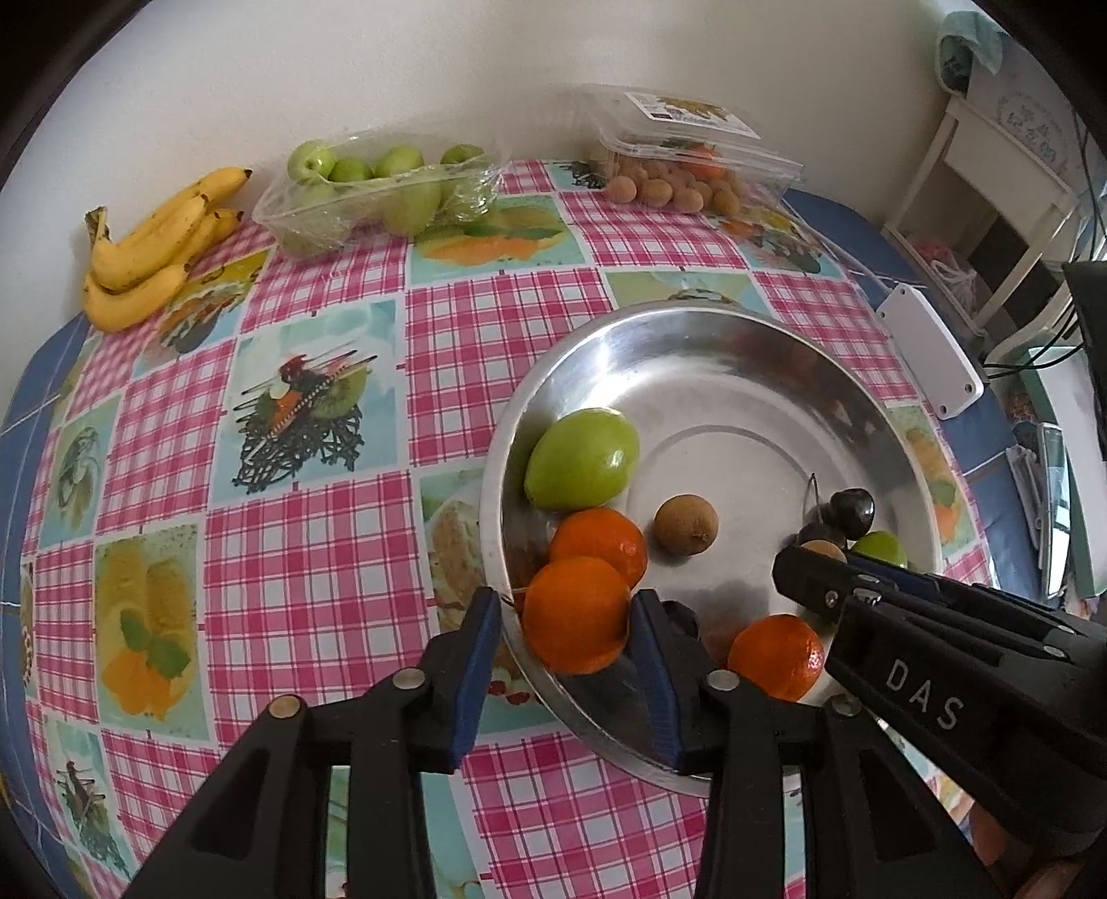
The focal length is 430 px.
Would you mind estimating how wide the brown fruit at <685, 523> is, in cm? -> 2.7 centimeters
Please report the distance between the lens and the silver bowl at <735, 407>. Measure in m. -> 0.221 meters
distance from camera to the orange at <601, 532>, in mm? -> 157 millimeters
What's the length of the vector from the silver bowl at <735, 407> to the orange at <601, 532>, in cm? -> 12.1 centimeters
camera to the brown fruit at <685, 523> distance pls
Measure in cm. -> 16.9 centimeters
